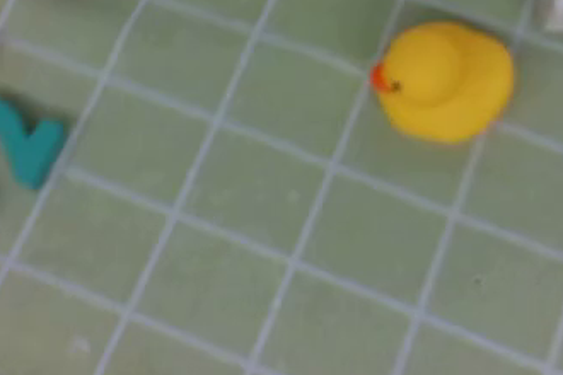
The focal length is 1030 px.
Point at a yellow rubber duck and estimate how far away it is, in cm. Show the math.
Pixel: (446, 80)
Edges: (415, 137), (471, 25)
Size in pixels = √((471 - 415)² + (137 - 25)²) = 125 px
Real size ≈ 5.0 cm
Depth = focal length · real size / size in pixels = 1030 · 5.0 / 125 = 41.2 cm
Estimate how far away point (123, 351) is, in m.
0.381
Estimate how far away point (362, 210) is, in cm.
40.2
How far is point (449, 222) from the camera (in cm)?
40.1
